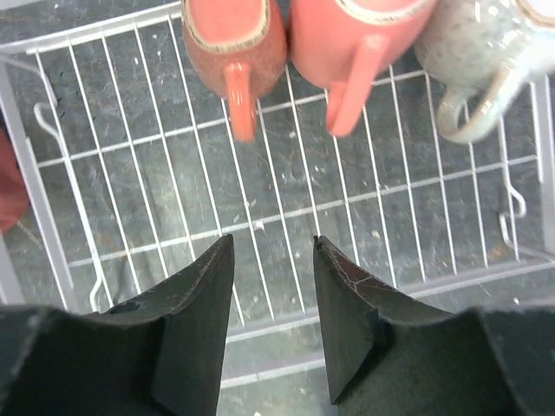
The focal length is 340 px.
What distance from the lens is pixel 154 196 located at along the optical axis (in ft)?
1.033

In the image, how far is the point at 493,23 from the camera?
0.187 m

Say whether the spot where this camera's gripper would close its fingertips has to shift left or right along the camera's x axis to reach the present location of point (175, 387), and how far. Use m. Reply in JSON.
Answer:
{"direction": "left", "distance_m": 0.019}

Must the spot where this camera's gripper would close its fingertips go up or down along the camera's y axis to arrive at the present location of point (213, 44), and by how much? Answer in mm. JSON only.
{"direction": "up", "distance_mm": 100}

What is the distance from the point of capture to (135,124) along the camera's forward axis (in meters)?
0.305

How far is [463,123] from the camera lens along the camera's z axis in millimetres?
307

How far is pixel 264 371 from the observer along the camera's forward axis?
33.8 cm

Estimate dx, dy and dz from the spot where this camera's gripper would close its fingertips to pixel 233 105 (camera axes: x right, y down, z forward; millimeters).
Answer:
(-24, -77, 47)

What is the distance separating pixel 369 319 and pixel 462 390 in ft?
0.089

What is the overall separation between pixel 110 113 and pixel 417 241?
1.015 feet

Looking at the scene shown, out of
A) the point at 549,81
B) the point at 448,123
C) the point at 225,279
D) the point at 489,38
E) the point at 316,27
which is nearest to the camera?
the point at 225,279

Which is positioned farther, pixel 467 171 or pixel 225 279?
pixel 467 171

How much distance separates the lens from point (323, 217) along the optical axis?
32.0 centimetres

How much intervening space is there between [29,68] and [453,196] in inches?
15.85

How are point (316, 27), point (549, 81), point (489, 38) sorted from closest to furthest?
1. point (316, 27)
2. point (489, 38)
3. point (549, 81)

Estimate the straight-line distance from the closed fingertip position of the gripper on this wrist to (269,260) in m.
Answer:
0.179

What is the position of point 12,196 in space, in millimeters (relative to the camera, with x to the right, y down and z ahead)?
(-224, -11, 284)

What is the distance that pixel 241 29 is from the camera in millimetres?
167

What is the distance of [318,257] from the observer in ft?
0.429

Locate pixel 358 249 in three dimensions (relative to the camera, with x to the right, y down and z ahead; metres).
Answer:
(0.078, 0.038, 0.325)

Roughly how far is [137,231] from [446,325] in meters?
0.318

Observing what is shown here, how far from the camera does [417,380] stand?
1.94 inches

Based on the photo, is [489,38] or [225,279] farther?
[489,38]

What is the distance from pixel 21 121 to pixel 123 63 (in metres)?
0.108

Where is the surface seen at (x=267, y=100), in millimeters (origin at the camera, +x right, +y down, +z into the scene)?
(-9, -97, 303)

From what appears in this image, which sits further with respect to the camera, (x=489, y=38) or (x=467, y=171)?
(x=467, y=171)

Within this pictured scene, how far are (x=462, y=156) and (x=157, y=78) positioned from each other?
0.287m
